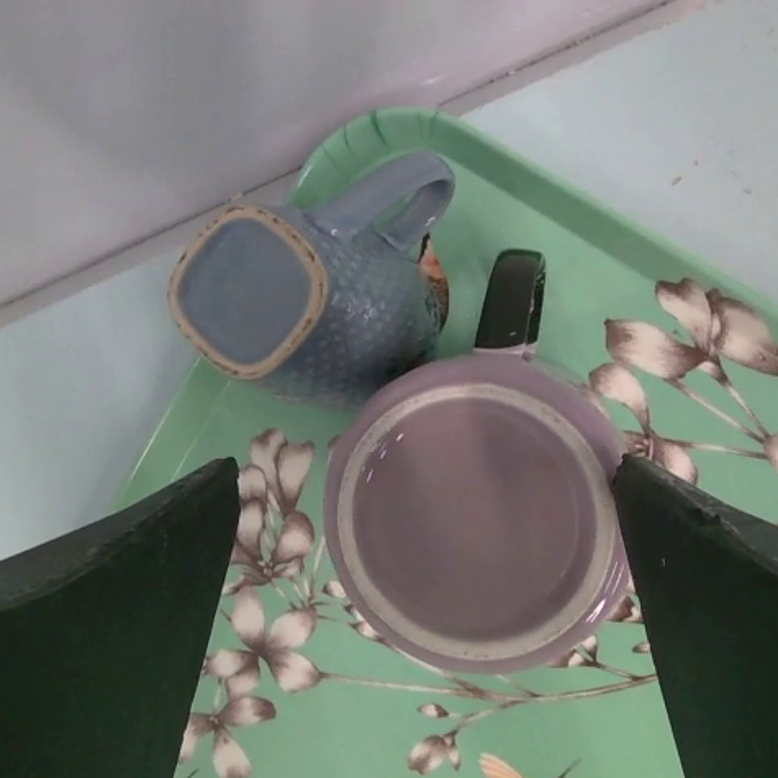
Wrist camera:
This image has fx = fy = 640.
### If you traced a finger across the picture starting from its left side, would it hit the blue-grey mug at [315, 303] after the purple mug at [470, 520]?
no

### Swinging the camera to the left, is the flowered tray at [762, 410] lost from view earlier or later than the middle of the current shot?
earlier

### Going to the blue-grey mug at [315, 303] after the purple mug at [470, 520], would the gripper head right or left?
left

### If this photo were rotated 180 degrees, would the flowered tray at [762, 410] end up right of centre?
no

